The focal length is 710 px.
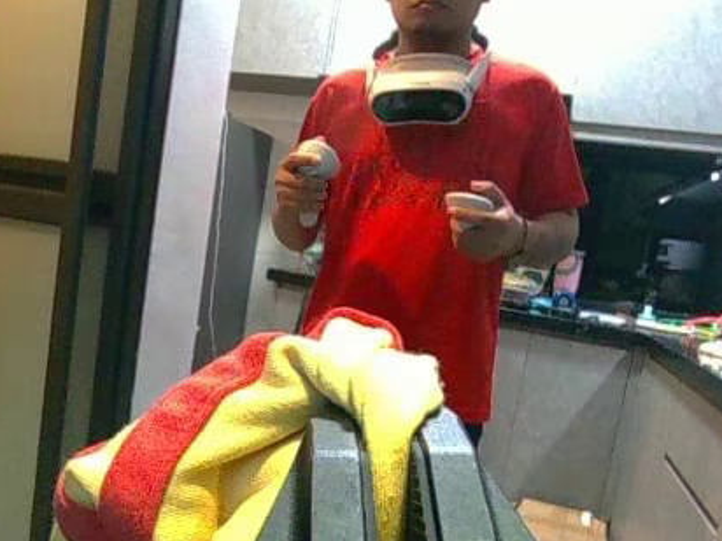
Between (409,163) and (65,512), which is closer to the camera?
(65,512)

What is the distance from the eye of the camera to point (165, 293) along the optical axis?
1173mm

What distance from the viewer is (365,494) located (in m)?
0.078

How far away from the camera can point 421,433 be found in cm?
8.8

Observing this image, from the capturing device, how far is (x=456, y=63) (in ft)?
3.526

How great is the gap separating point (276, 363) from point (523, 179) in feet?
3.509

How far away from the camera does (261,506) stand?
97 millimetres

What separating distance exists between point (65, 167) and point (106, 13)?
0.715ft

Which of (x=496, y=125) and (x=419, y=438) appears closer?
(x=419, y=438)

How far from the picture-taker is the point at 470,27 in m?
1.131

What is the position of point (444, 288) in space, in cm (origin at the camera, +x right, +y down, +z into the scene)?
(12.3, 2.8, 108.8)

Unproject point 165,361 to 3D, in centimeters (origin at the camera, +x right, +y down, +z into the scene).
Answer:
(-34.3, 15.9, 120.5)

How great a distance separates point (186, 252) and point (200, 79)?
0.294 meters

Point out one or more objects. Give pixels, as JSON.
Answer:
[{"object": "person", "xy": [440, 217]}]

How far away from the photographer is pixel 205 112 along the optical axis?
1224 mm

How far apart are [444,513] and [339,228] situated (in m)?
1.061

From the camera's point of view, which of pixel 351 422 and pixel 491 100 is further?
pixel 491 100

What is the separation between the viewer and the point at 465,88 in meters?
1.056
